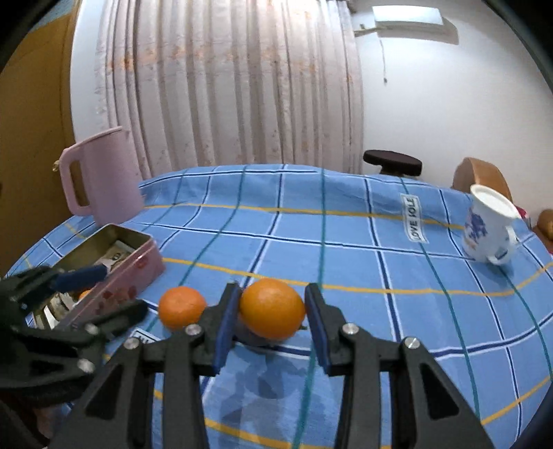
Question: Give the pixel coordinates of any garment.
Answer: The camera can't see the garment from here.

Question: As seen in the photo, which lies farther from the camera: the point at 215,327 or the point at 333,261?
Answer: The point at 333,261.

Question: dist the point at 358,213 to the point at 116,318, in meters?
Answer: 0.339 m.

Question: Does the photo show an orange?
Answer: Yep.

